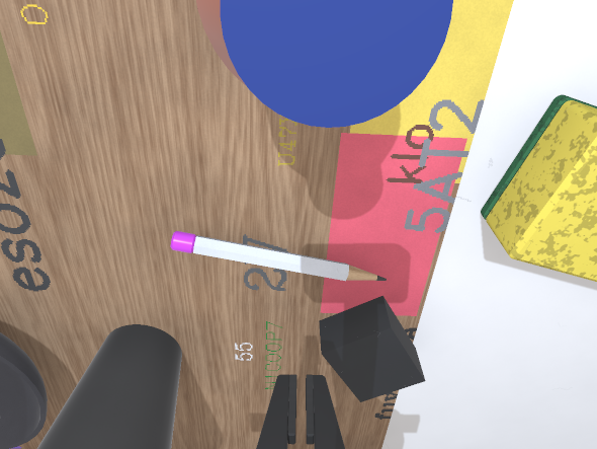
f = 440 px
Prompt: So how far is the pencil located at x=268, y=257 from the bottle located at x=327, y=39?
Options: 3.6in | 6.5in | 11.6in
Response: 6.5in

Prompt: Please identify which of the block located at x=370, y=350 and the bottle located at x=327, y=39 is nearest the camera.
Options: the block | the bottle
Response: the bottle

Prompt: In terms of distance to the camera, which is greater: point x=471, y=111 or point x=430, y=314?
Options: point x=471, y=111 | point x=430, y=314
Response: point x=430, y=314

Prompt: Which has the lower depth value, the pencil located at x=268, y=257 or point x=560, y=216?
Options: the pencil located at x=268, y=257 | point x=560, y=216
Response: point x=560, y=216

Prompt: When you look at this picture and think about how far things are from the camera, which would you say is nearer, the cup located at x=120, y=401 or point x=421, y=442?
Options: point x=421, y=442 | the cup located at x=120, y=401
Response: the cup located at x=120, y=401

Prompt: Give the depth of point x=293, y=193 relative to the camera.
Options: 12.4in | 8.1in
Response: 8.1in

Prompt: how far away is point x=145, y=188 from the camera in this shot
Options: 4.9in | 8.0in | 13.0in
Response: 8.0in

Prompt: Not the pixel distance, the real one: how far is point x=421, y=442 from the block located at x=370, y=350?
Options: 5.7in | 8.7in
Response: 5.7in

